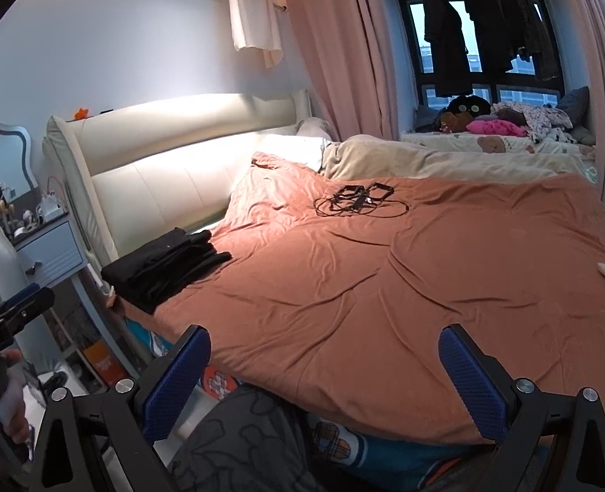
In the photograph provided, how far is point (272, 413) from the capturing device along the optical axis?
1.230 ft

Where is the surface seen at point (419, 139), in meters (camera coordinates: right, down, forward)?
(0.795, -0.738, 1.670)

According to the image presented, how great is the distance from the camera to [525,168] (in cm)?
87.7

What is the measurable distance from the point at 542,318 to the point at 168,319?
2.383ft

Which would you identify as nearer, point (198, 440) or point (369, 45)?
point (198, 440)

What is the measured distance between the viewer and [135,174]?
1.026 meters

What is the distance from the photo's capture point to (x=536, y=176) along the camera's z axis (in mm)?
813

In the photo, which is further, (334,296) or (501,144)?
(501,144)

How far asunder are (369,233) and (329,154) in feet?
2.692

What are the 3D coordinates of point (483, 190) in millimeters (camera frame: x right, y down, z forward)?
(656, -205, 834)

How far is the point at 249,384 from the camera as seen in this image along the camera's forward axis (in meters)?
0.421

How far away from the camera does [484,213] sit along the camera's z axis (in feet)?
2.535

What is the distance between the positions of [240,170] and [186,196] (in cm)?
36.2

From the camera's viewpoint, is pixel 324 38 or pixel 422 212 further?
pixel 324 38

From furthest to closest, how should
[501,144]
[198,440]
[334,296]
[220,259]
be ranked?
[501,144], [220,259], [334,296], [198,440]

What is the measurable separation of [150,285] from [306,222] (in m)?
0.570

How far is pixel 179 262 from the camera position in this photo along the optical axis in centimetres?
76.8

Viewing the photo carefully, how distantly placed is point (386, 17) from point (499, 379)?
2226 mm

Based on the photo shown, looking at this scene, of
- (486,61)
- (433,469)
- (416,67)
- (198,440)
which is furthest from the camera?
(416,67)

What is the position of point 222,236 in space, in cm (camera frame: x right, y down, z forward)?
(-29.8, -3.5, 99.5)

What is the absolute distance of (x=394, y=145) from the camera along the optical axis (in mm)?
1331

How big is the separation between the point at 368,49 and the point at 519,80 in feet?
4.863

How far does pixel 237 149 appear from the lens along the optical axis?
146.8 cm
